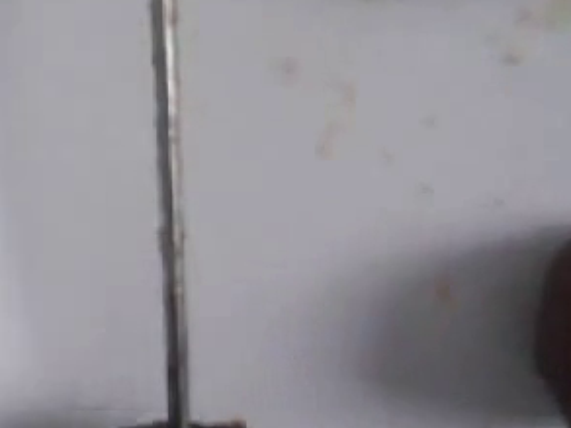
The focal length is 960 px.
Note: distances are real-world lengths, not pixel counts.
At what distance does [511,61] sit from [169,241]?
0.047 m

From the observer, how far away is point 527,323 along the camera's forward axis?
12.9 centimetres

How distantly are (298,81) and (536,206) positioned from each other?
3.4cm

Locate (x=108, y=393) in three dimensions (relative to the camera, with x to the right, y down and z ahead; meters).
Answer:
(-0.024, 0.024, 0.128)

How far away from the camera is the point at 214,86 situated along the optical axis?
120mm

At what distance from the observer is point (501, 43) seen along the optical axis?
0.395 ft

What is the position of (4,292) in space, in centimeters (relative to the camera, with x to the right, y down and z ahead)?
(-3.7, 1.0, 12.4)

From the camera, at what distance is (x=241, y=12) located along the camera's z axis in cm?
11.8

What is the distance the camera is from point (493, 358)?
0.130 meters

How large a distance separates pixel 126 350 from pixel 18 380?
15 mm

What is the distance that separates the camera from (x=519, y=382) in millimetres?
131

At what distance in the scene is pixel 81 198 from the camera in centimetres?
12.2

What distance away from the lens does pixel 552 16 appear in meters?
0.120

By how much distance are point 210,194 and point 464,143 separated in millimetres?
32

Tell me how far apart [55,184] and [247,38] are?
0.031m

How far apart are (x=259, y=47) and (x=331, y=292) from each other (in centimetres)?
3.3

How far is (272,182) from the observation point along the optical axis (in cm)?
12.3

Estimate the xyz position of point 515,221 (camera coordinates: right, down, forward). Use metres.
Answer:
(0.028, 0.001, 0.126)
